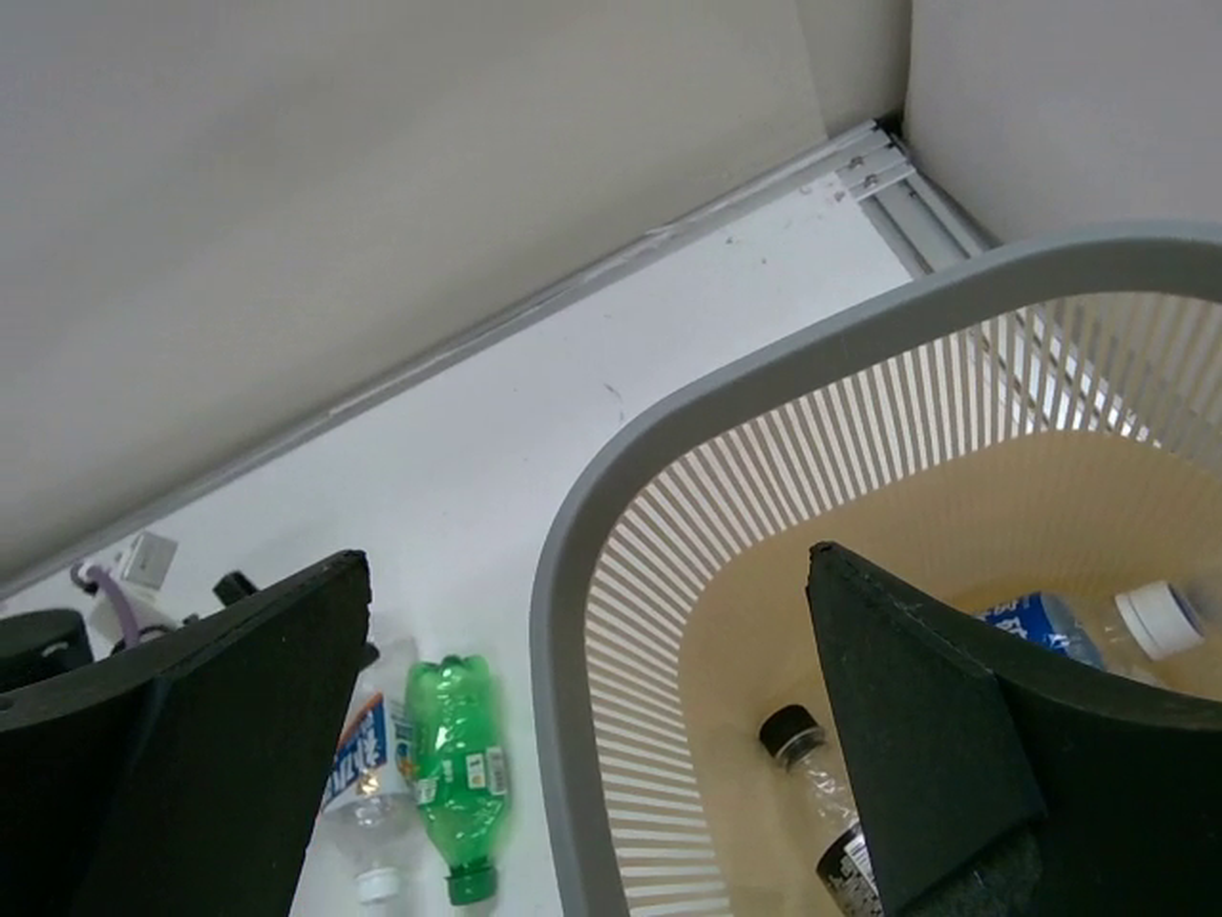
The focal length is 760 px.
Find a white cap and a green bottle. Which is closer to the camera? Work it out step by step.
White cap: at (1159, 621), depth ≈ 31.5 cm
Green bottle: at (451, 696), depth ≈ 52.5 cm
Depths: 31.5 < 52.5
Closer to the camera: white cap
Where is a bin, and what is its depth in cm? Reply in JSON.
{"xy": [995, 428], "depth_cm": 29.1}
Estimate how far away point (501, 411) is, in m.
0.70
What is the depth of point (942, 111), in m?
0.62
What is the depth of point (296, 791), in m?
0.11
